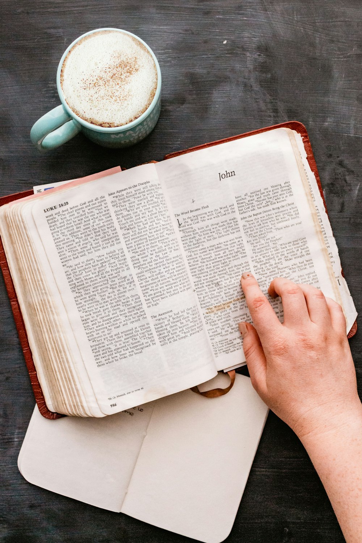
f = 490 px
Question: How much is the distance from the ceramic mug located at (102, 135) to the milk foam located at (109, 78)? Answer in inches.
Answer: 1.8 in.

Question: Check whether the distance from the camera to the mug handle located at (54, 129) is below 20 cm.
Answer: No.

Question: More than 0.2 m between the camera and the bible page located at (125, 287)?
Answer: Yes.

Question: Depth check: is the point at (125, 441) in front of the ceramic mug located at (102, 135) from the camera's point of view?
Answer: No.

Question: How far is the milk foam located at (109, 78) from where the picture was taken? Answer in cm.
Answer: 40.2 cm.

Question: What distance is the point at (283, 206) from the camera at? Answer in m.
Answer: 0.474 m.

